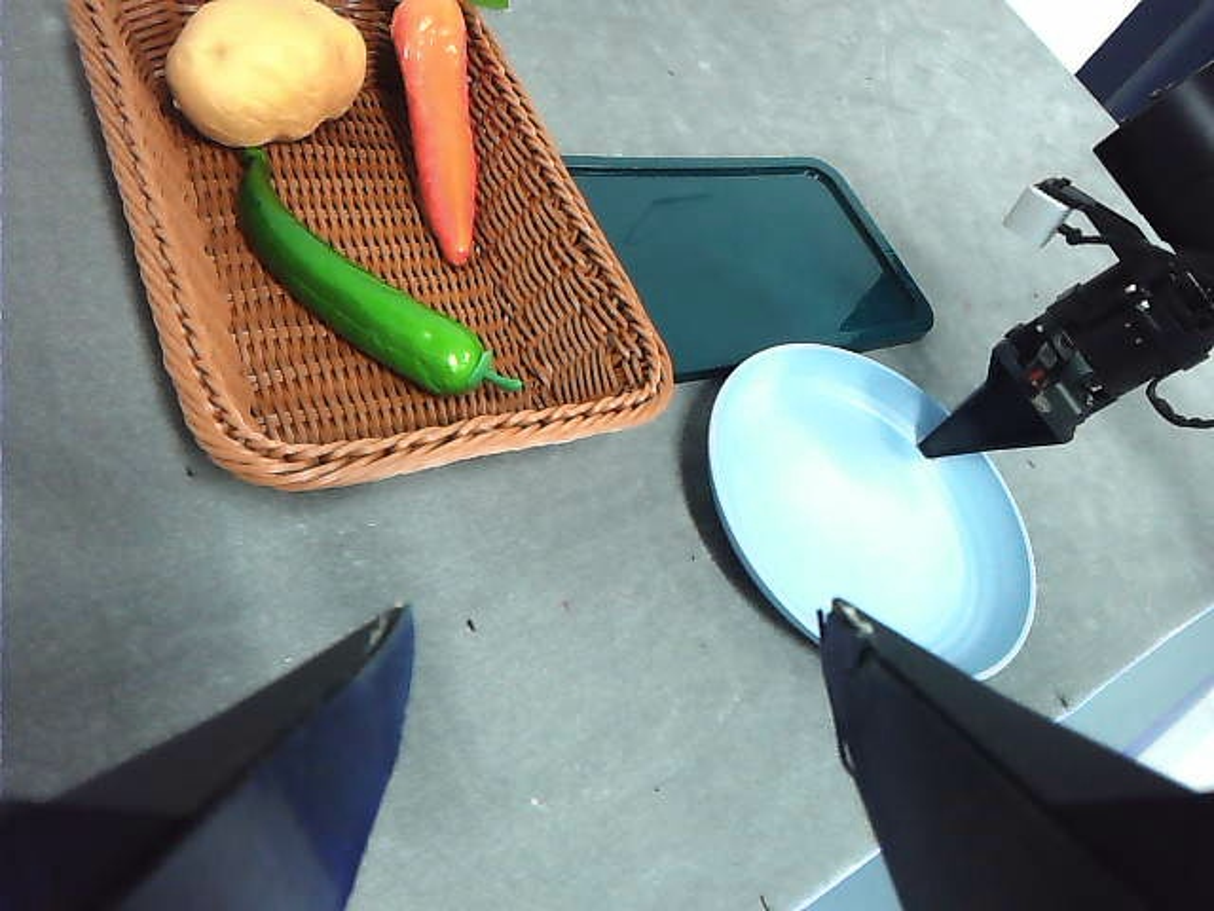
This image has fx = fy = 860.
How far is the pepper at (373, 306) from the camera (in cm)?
39.2
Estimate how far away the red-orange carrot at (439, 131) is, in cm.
42.3
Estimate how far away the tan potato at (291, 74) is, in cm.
38.7
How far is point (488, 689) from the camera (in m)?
0.327
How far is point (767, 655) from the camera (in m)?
0.386
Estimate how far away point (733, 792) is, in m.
0.345
